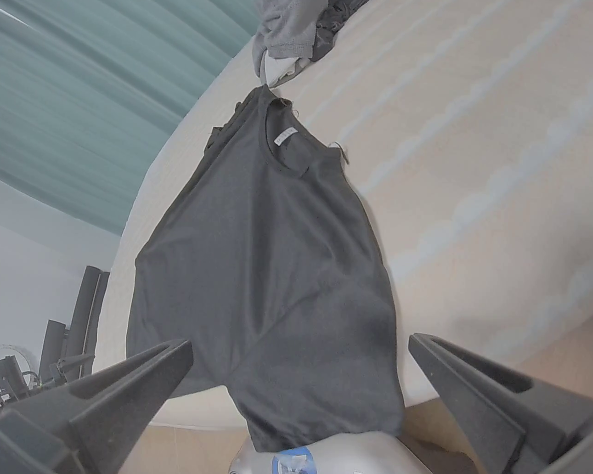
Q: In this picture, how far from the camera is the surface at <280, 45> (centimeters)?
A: 32.7 centimeters
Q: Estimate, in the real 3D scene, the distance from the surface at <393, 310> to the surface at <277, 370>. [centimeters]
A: 10.3 centimeters
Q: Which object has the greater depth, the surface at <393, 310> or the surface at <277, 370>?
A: the surface at <277, 370>
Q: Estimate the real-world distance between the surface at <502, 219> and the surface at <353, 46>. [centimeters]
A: 33.5 centimeters
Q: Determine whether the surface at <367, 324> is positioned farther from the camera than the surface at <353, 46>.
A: no
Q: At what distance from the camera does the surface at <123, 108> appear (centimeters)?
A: 132.0 centimeters
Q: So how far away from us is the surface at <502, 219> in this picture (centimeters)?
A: 11.4 centimeters
